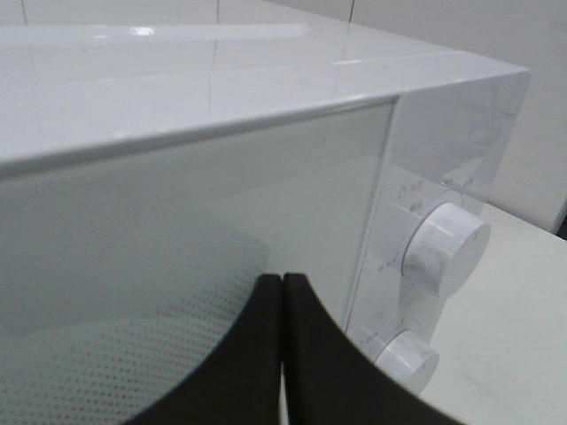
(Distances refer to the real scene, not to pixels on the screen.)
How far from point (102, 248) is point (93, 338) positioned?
2.1 cm

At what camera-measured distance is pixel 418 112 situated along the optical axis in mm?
143

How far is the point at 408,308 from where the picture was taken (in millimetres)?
215

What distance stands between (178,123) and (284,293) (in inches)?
1.87

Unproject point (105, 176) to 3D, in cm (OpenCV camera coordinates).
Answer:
(-3.2, -0.3, 7.9)

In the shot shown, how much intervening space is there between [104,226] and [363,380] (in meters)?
0.053

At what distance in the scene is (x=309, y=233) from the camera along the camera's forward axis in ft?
0.421

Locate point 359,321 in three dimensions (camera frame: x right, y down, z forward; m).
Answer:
(0.032, 0.053, 0.179)

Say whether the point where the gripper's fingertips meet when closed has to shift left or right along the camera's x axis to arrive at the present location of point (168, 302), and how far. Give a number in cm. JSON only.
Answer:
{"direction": "left", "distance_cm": 2.6}

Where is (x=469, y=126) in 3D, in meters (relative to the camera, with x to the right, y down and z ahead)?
(0.074, -0.027, 0.175)

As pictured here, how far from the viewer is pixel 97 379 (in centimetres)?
9.5

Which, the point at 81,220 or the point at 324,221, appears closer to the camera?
the point at 81,220

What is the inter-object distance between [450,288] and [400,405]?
0.134 meters

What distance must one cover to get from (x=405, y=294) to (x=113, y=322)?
14.7cm

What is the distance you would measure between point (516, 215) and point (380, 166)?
1.710 ft

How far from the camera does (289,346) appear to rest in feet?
0.306

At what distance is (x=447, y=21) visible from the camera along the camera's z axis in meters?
0.581

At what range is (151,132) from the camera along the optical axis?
8.2cm

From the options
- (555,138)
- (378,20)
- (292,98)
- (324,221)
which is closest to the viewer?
(292,98)

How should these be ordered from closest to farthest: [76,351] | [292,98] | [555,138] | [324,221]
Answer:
[76,351] < [292,98] < [324,221] < [555,138]

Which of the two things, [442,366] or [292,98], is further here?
[442,366]

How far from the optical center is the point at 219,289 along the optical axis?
110mm

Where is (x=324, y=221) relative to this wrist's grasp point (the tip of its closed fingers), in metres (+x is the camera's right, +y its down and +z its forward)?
(0.013, -0.023, 0.011)

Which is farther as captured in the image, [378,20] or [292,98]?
[378,20]

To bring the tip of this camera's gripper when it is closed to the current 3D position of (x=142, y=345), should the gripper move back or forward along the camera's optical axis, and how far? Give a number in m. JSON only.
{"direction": "back", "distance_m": 0.021}

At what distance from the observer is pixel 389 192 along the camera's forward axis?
152 mm

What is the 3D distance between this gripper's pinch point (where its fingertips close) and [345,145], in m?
0.049
